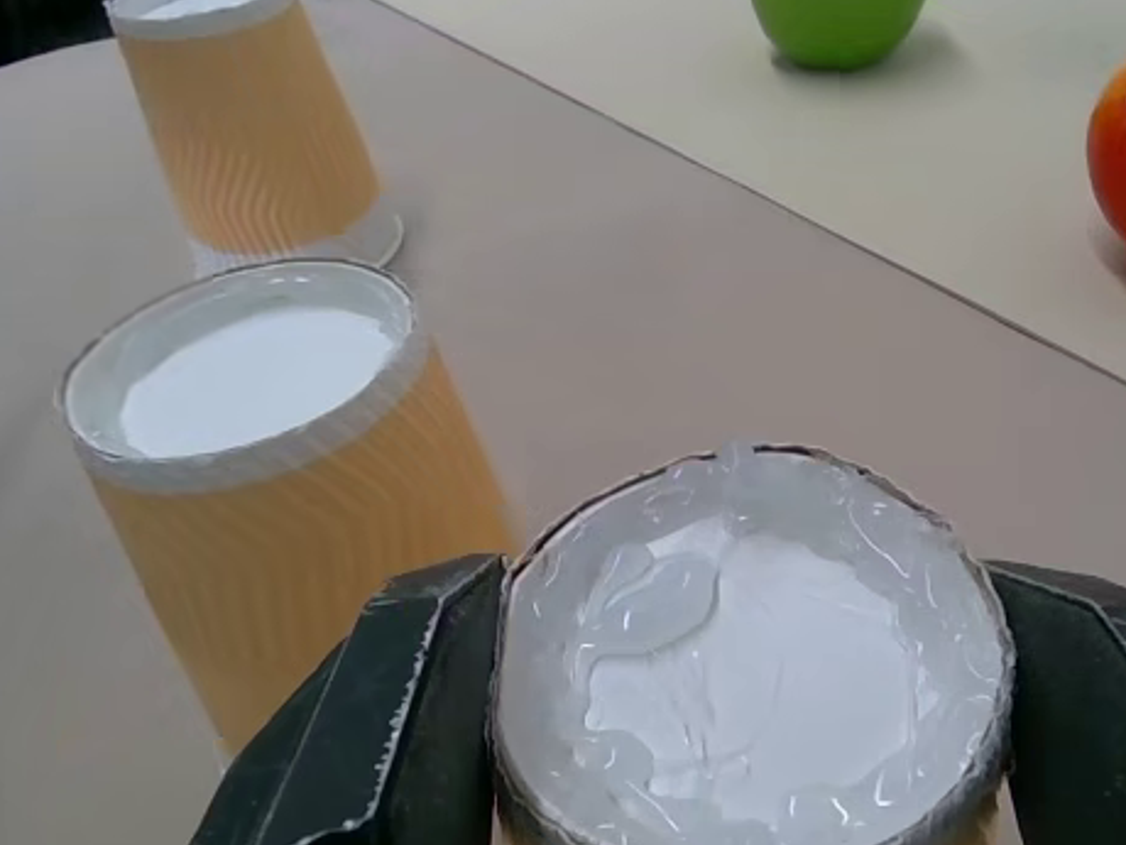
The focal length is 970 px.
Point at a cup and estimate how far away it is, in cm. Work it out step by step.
Position in the image: (260, 150)
Edges: (160, 158), (340, 94)
Apparent span = sqrt((340 - 160)**2 + (158 - 94)**2) = 191 px
Physical span ~ 5.9 cm
Depth = focal length * physical span / apparent span = 970 * 5.9 / 191 = 30.0 cm
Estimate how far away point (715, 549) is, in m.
0.11
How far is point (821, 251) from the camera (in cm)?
32.8
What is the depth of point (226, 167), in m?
0.30
